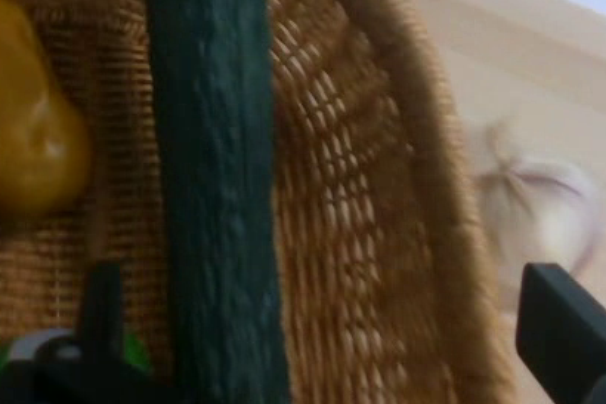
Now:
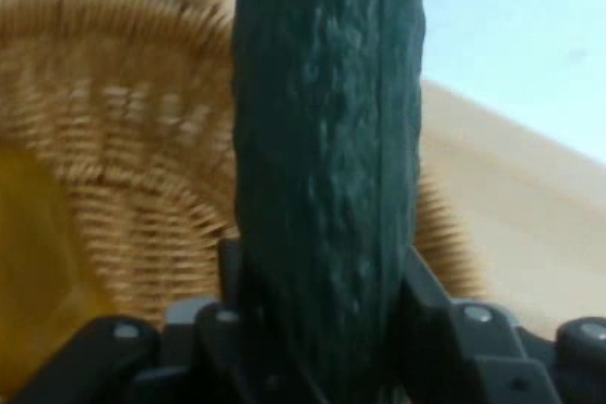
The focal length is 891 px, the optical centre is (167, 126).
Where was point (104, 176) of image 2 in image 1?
[69, 19]
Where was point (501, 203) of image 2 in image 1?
[453, 34]
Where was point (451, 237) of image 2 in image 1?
[407, 30]
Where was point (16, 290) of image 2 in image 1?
out of view
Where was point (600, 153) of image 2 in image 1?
out of view
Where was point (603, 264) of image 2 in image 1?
[550, 86]
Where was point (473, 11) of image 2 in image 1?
out of view
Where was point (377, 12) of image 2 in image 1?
moved
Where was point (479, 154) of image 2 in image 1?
out of view
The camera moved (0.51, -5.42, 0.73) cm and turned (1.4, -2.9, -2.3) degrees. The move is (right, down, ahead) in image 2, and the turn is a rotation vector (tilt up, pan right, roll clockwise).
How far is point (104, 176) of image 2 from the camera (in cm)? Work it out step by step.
In image 1: (69, 19)
Lens distortion: small
Corrected for the turn = (69, 19) rotated by (-1.4, 2.9, 2.3) degrees = (119, 39)
Shift in y = 39 - 176 = -137 px
Pixels from centre = 39 - 126 = -87 px
Depth = (focal length × move down - pixels from centre × move ahead) / shift = (891 × (-5.42) - (-87) × 0.73) / (-137) = (-4829.22 - (-63.51)) / (-137) = -4765.71 / (-137) = 34.8 cm
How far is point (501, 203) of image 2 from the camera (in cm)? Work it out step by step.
In image 1: (453, 34)
Lens distortion: small
Corrected for the turn = (453, 34) rotated by (-1.4, 2.9, 2.3) degrees = (506, 67)
Shift in y = 67 - 203 = -136 px
Pixels from centre = 67 - 126 = -59 px
Depth = (focal length × move down - pixels from centre × move ahead) / shift = (891 × (-5.42) - (-59) × 0.73) / (-136) = (-4829.22 - (-43.07)) / (-136) = -4786.15 / (-136) = 35.2 cm
